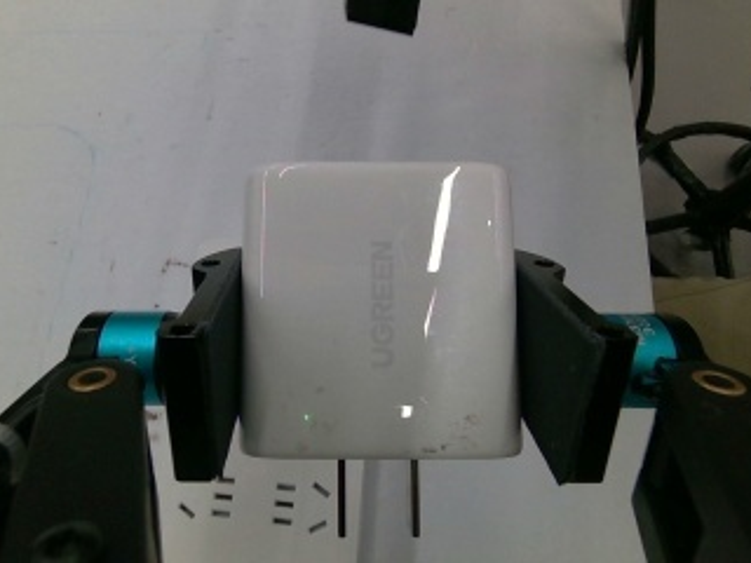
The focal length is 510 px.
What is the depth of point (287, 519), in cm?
20.2
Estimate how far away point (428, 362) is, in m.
0.087
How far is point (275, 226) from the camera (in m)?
0.090
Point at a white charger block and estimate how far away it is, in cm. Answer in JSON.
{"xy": [379, 275], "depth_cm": 8.6}
